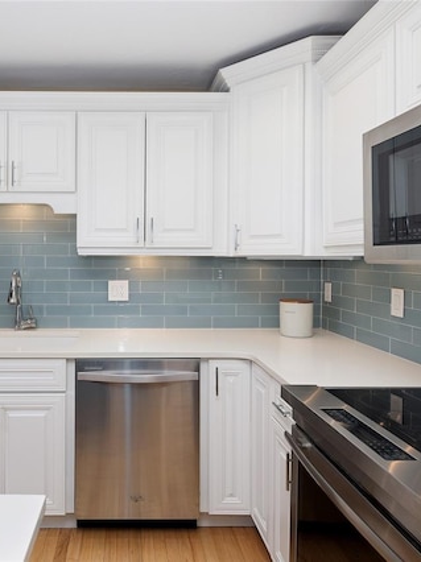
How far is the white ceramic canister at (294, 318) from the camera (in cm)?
254.7
